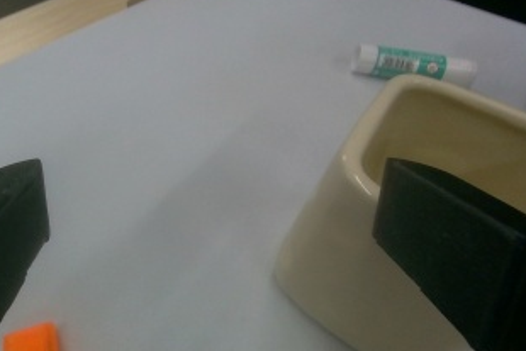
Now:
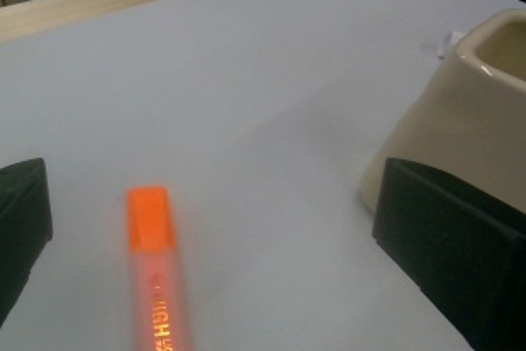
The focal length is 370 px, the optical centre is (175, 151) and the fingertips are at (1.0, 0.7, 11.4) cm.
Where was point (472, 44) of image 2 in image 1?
[358, 147]
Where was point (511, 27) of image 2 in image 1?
[404, 96]
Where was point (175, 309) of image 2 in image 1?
out of view
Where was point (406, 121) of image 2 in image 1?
[303, 221]
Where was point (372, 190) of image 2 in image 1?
[285, 280]
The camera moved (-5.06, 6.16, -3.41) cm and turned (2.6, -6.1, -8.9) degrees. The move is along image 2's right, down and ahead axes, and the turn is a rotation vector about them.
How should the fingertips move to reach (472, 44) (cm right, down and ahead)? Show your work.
Match in image 1: (358, 147)
Lens distortion: small
Without the rotation = (358, 147) rotated by (-2.6, 6.1, 8.9) degrees = (407, 197)
Shift in y = 197 - 44 = 153 px
Pixels from centre = 197 - 151 = 46 px
Depth = (focal length × move down - pixels from centre × move ahead) / shift = (370 × 6.16 - 46 × (-3.41)) / 153 = (2279.2 - (-156.86)) / 153 = 2436.06 / 153 = 15.9 cm
Right of the camera = (x - centre x) × depth / focal length = (472 - 175) × 15.9 / 370 = 12.8 cm
Down from the camera = (y - centre y) × depth / focal length = (44 - 151) × 15.9 / 370 = -4.6 cm
From the fingertips = (right, down, depth) - fingertips = (12.8, -4.6, 15.9) - (1.0, 0.7, 11.4) = (11.8, -5.3, 4.5) cm
Between the fingers? no
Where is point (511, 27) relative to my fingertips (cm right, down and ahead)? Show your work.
Match in image 1: (404, 96)
Lens distortion: small
Without the rotation = (404, 96) rotated by (-2.6, 6.1, 8.9) degrees = (466, 151)
Shift in y = 151 - 27 = 124 px
Pixels from centre = 151 - 151 = 0 px
Depth = (focal length × move down - pixels from centre × move ahead) / shift = (370 × 6.16 - 0 × (-3.41)) / 124 = (2279.2 - 0) / 124 = 2279.2 / 124 = 18.4 cm
Right of the camera ≈ 16.9 cm
Down from the camera ≈ -6.2 cm
From the fingertips = (right, down, depth) - fingertips = (16.9, -6.2, 18.4) - (1.0, 0.7, 11.4) = (15.9, -6.9, 7.0) cm
Between the fingers? no
